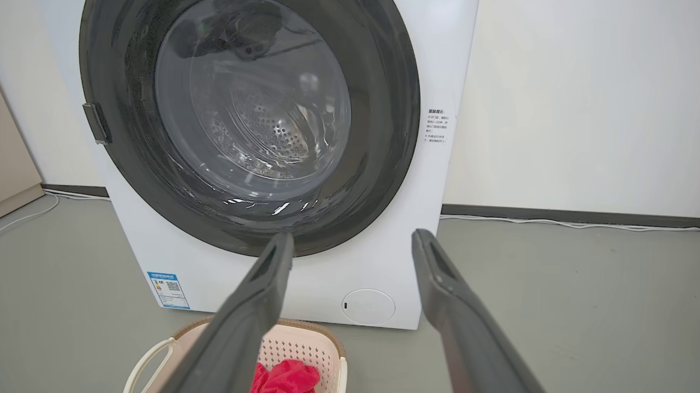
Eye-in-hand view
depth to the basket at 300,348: 51.2 cm
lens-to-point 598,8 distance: 69.0 cm
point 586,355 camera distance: 59.3 cm
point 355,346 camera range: 61.2 cm
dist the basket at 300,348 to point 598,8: 102.6 cm
